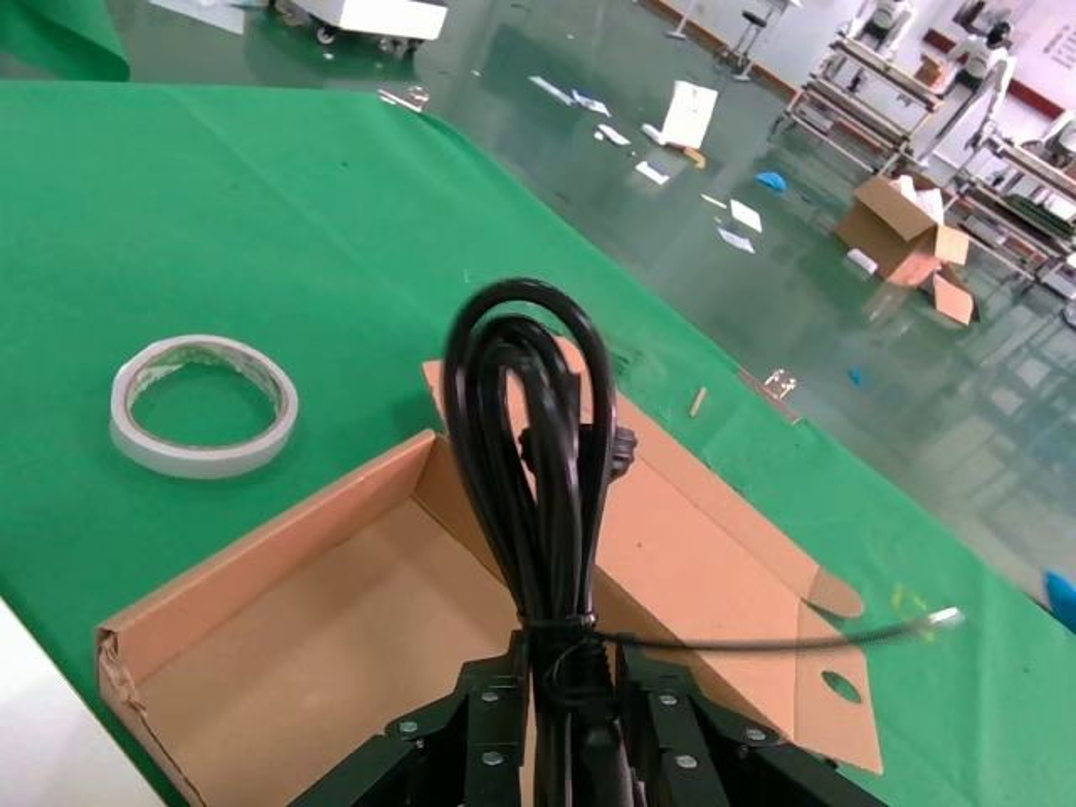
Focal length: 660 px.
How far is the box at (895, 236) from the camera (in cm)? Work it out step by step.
Physical size ≈ 59.0 cm
Edges: (852, 207), (938, 266)
Apparent size = √((938 − 852)² + (266 − 207)²) = 104 px
Depth = focal length × physical size / apparent size = 660 × 59.0 / 104 = 374.4 cm
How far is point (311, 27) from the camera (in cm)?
271.3
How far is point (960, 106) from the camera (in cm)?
587.7
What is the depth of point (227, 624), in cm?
28.6
